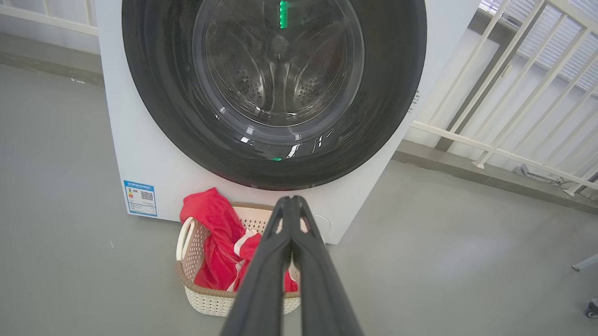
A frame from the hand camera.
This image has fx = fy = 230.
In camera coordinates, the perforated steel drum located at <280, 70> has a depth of 17 inches.
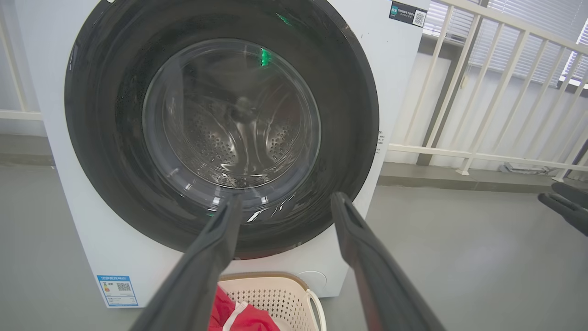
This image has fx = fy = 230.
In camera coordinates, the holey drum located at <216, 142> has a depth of 17 inches.
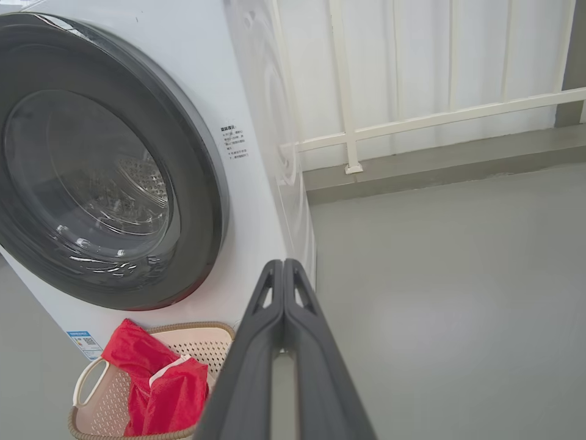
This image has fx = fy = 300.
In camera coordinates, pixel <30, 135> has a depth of 18 inches.
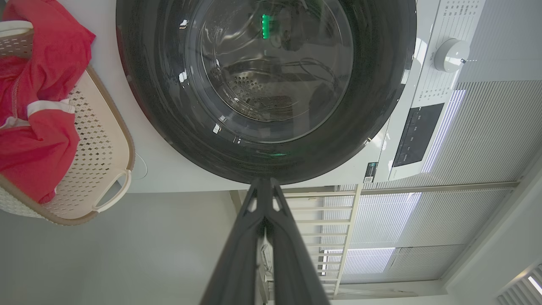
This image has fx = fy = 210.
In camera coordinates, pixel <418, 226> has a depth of 77 inches.
